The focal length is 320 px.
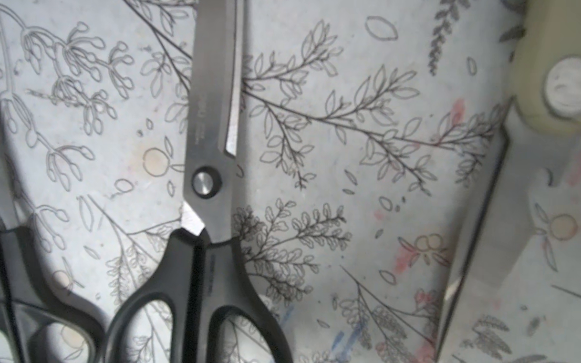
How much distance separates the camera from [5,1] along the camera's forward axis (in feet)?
0.341

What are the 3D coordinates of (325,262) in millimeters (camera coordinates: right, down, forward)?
(12, 26, 109)

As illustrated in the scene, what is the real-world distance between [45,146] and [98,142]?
1.9 cm

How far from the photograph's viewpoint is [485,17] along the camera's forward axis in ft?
0.329

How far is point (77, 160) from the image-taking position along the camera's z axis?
10.8 centimetres

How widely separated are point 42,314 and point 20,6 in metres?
0.096

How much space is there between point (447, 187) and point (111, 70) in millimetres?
114

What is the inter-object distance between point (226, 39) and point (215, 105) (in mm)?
19

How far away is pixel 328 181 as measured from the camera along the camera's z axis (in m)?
0.106

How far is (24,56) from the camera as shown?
0.346ft

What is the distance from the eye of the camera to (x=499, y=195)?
99mm

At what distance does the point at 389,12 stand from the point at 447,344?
10.3 cm

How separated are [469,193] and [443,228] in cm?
1.3

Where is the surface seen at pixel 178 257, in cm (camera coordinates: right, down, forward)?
(-3.6, 2.3, 10.1)

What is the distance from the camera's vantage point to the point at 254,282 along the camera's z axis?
111 millimetres

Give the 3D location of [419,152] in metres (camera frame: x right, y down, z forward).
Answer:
(0.041, -0.008, 0.104)

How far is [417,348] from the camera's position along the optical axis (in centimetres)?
11.0

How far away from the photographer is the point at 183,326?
10.0 cm
